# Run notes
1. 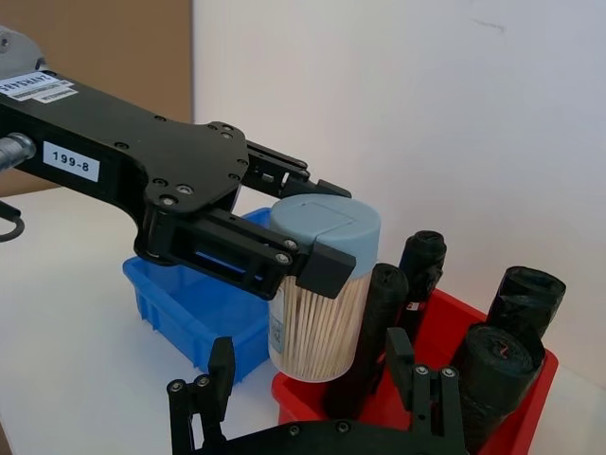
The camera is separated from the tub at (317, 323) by 163 mm.
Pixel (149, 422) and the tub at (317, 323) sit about 263 mm from each other.
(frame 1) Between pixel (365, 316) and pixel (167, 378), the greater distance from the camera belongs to pixel (167, 378).
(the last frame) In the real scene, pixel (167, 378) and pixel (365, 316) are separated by 218 mm, point to point.
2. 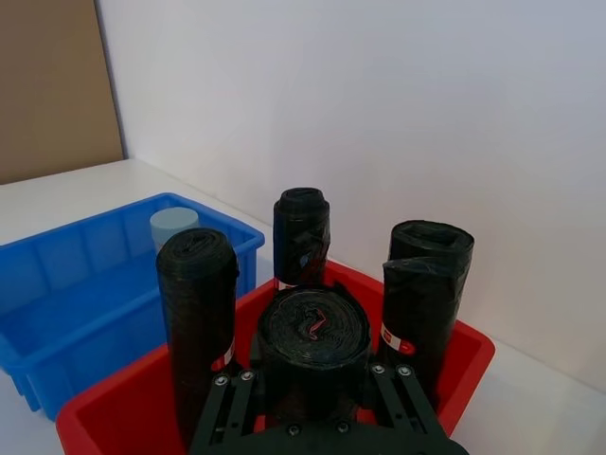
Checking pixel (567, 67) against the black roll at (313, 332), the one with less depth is the black roll at (313, 332).
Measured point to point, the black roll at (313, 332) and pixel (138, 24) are 668 mm apart.
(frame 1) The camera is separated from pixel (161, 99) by 774 mm.
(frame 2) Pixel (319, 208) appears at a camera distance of 263 mm.
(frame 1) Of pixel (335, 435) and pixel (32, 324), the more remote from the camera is pixel (32, 324).
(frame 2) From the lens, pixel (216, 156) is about 600 mm away.
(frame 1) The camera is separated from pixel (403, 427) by 361 mm.
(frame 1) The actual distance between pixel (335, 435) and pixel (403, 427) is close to 297 mm.
